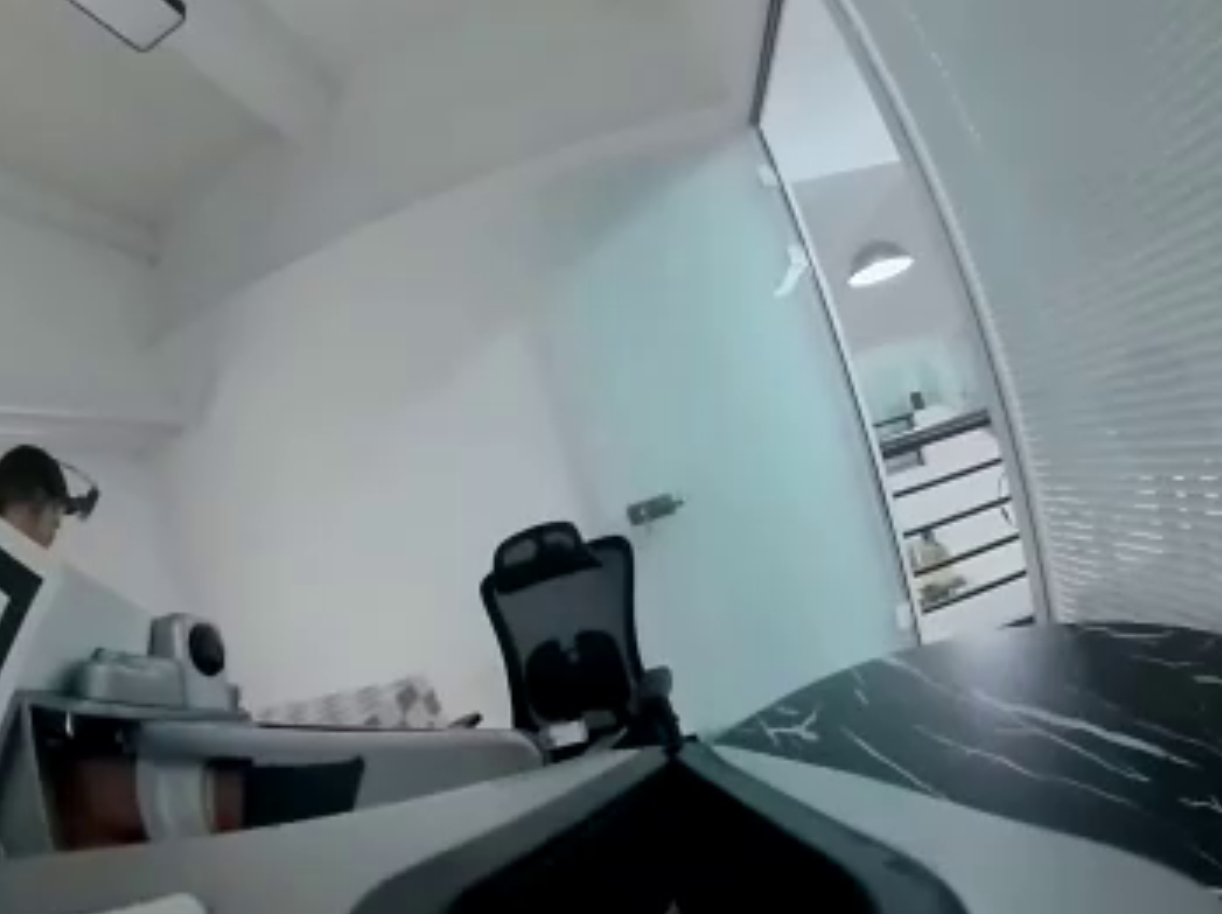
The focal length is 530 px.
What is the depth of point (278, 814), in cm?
9.1
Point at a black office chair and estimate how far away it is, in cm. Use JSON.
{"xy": [565, 621], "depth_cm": 160.0}
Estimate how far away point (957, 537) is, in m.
2.164
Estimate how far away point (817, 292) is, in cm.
184.0
